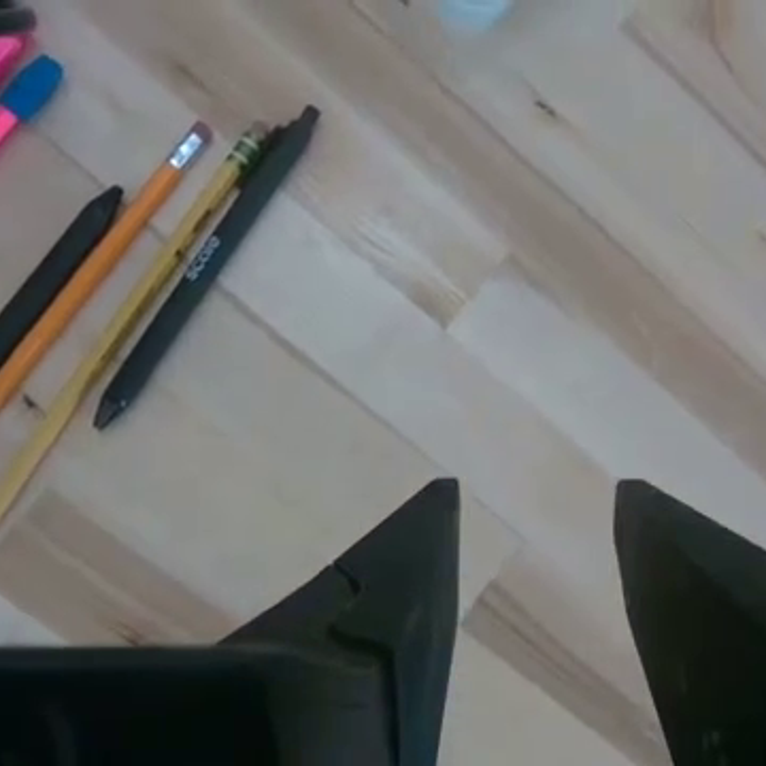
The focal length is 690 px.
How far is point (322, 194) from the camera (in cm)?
27.4
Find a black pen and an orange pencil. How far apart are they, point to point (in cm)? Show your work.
Black pen: pixel (286, 147), depth ≈ 26.6 cm
Orange pencil: pixel (1, 386), depth ≈ 24.3 cm
Offset in the image plane ≈ 13.3 cm
Depth offset = 26.6 − 24.3 = 2.3 cm
Straight-line distance = √(offset in the image plane² + depth offset²) = √(13.3² + 2.3²) = 13.5 cm
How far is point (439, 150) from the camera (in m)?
0.286
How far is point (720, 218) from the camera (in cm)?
31.3
